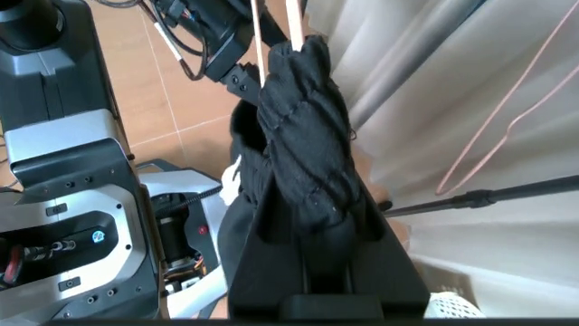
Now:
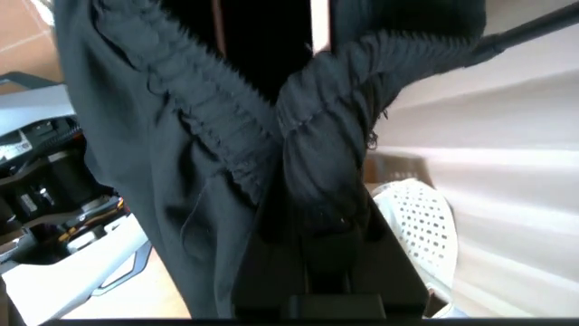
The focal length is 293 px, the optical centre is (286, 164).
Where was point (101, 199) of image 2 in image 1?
[185, 259]
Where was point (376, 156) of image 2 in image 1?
[424, 266]
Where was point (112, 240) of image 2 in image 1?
[186, 295]
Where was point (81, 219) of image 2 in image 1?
[166, 273]
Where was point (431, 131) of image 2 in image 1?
[472, 251]
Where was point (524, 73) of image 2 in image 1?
[541, 215]
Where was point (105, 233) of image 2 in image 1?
[181, 288]
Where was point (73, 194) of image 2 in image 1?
[169, 251]
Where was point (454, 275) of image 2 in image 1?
out of view
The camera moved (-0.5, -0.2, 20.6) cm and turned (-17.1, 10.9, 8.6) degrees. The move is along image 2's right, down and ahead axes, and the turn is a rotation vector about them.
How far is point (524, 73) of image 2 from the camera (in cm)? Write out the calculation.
Match in image 1: (541, 215)
Lens distortion: small
Without the rotation = (541, 215) rotated by (17.1, -10.9, -8.6) degrees = (456, 96)
Shift in x = 456 - 524 = -68 px
Pixels from centre = 456 - 286 = 170 px
Depth = (focal length * move right - pixels from centre * move ahead) / shift = (293 * (-0.5) - 170 * 20.6) / (-68) = (-146.5 - 3502) / (-68) = -3648.5 / (-68) = 53.7 cm
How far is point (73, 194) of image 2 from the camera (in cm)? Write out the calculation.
Match in image 1: (169, 251)
Lens distortion: small
Without the rotation = (169, 251) rotated by (17.1, -10.9, -8.6) degrees = (116, 186)
Shift in x = 116 - 73 = 43 px
Pixels from centre = 116 - 286 = -170 px
Depth = (focal length * move right - pixels from centre * move ahead) / shift = (293 * (-0.5) - (-170) * 20.6) / 43 = (-146.5 - (-3502)) / 43 = 3355.5 / 43 = 78.0 cm
